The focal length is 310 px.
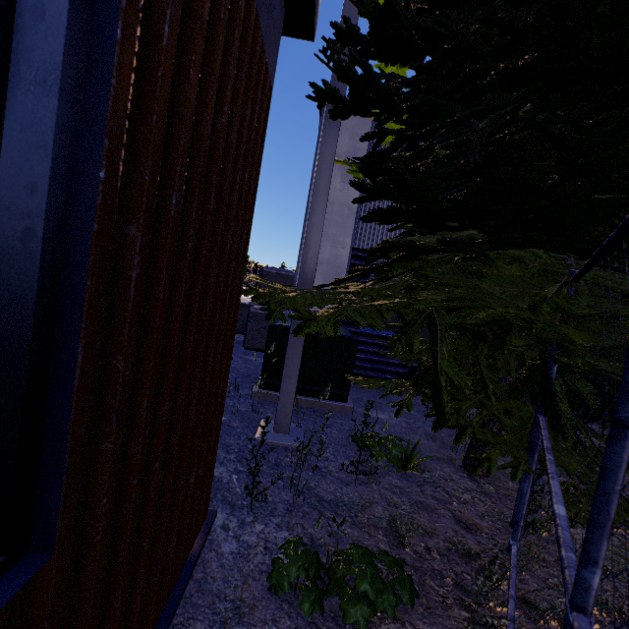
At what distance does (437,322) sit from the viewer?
8.89 ft

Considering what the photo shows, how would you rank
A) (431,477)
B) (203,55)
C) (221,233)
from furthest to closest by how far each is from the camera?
(431,477) → (221,233) → (203,55)

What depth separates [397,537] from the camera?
2447mm

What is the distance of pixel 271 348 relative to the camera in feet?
13.3

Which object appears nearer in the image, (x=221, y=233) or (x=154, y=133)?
(x=154, y=133)

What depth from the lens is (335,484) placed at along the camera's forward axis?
2.91 metres

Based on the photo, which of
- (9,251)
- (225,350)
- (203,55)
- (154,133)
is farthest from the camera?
(225,350)

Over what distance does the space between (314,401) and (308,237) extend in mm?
2415

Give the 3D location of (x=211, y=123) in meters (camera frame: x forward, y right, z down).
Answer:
(1.17, -0.38, -0.71)

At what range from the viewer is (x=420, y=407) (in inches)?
216

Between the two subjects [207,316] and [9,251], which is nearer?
[9,251]

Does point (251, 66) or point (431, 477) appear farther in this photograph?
point (431, 477)

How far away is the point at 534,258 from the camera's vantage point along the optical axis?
2713 mm

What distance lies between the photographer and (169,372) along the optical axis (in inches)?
45.9

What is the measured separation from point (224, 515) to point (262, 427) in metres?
0.77

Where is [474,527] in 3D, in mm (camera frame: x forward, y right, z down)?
(2676, 1359, 1810)

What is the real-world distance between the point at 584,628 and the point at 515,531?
2.24 meters

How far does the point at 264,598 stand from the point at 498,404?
248 cm

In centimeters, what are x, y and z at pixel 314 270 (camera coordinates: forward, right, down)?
(339, -1, -47)

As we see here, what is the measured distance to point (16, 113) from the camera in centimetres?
58

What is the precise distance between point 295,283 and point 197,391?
4.60 metres

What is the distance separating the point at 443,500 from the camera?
115 inches

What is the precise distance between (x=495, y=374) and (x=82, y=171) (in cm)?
293
